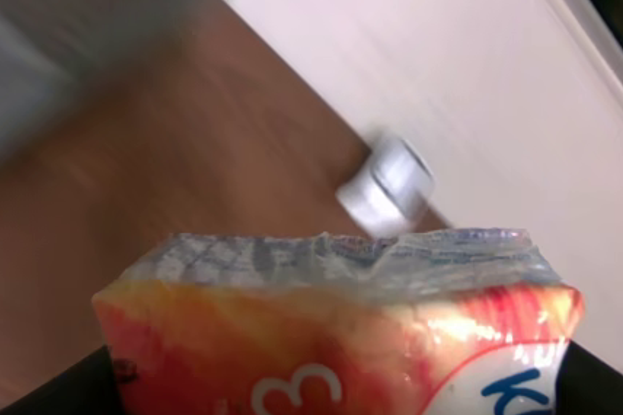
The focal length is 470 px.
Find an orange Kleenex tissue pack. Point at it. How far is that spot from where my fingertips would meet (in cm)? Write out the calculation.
Where the fingertips would meet: pixel (333, 337), depth ≈ 9.5 cm
Orange Kleenex tissue pack: pixel (323, 334), depth ≈ 6.5 cm
Ahead = object depth - fingertip depth = 6.5 - 9.5 = -3.0 cm
Right of the fingertips ≈ -0.1 cm
Down from the fingertips ≈ -1.1 cm
Distance = √(ahead² + right² + down²) = √((-3.0)² + (-0.1)² + (-1.1)²) = 3.2 cm
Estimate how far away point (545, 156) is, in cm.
67.7
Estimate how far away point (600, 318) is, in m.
0.885
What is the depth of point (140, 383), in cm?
7.0
